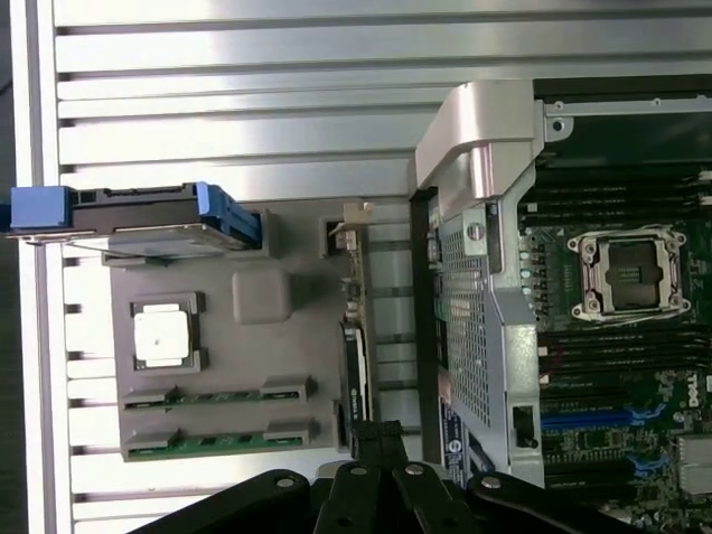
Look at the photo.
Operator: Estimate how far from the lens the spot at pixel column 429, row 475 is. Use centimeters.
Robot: About 10.5 centimeters
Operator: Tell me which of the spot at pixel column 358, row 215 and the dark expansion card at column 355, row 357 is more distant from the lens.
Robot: The dark expansion card at column 355, row 357
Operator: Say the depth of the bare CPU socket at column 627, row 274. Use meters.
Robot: About 0.363 meters
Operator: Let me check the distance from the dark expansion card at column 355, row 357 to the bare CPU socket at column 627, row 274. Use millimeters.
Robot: About 242 millimeters
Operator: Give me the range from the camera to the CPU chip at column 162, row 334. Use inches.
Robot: About 13.8 inches
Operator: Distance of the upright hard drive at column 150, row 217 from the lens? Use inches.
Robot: About 8.7 inches
